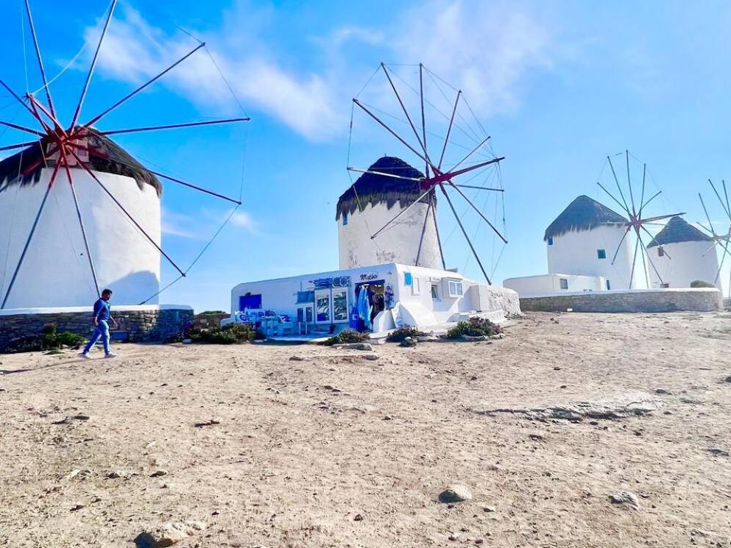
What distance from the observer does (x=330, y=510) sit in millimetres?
4473

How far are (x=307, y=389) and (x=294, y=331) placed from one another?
38.1ft

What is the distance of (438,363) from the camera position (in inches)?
482

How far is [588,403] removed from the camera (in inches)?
311

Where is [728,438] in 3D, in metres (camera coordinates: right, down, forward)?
(4.73, 2.12, 6.39)

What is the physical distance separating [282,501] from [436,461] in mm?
1846

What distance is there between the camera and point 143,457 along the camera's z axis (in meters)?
5.68

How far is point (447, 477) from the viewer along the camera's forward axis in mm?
5213

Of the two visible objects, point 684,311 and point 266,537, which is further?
point 684,311

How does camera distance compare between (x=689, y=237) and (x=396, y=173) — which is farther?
(x=689, y=237)

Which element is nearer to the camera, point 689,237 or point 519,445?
point 519,445

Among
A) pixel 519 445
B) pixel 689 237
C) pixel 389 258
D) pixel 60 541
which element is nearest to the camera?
pixel 60 541

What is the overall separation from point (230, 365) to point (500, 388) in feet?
19.9

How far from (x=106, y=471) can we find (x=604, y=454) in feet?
17.8

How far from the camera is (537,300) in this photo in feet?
104

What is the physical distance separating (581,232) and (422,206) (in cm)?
1712

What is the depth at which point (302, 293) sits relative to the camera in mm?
20894

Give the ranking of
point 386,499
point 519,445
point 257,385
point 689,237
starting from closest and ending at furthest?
point 386,499, point 519,445, point 257,385, point 689,237

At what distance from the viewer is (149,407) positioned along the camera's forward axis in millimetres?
7751

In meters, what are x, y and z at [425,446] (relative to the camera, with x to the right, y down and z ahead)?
(0.75, 2.08, 6.22)

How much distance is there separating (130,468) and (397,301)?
44.8 feet

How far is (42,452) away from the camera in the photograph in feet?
19.0

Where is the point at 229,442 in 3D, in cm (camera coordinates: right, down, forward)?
(-163, 203, 633)
